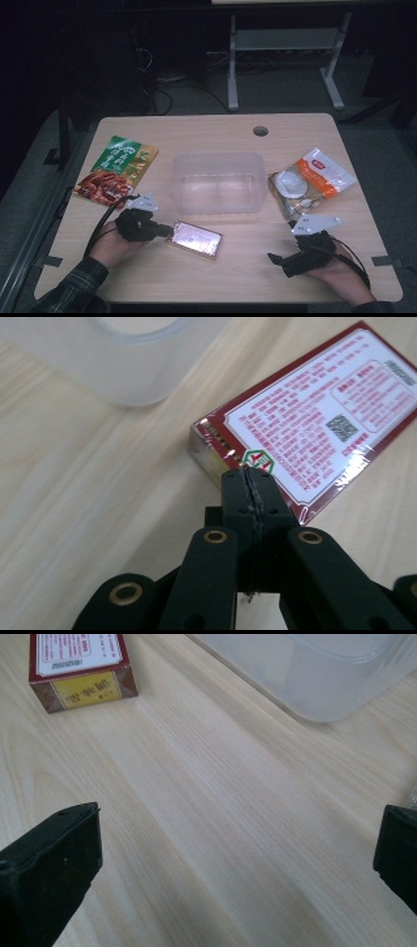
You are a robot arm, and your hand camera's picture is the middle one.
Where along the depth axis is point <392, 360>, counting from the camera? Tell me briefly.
Measured from the camera, point <392, 360> is 141 mm away.
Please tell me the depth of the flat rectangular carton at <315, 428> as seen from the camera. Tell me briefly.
The flat rectangular carton at <315, 428> is at a depth of 121 mm.
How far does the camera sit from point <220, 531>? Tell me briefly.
Measured from the camera, point <220, 531> is 73 mm away.
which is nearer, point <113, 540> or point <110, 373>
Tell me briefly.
Of point <113, 540> and point <110, 373>, the camera is closer to point <113, 540>.
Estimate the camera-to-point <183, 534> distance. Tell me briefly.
Looking through the camera, point <183, 534> is about 121 mm away.
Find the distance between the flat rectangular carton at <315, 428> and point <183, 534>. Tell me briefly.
The Euclidean distance from the flat rectangular carton at <315, 428> to point <183, 534> measures 73 mm.
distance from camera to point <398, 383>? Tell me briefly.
The z-distance from the camera to point <398, 383> is 136 mm.
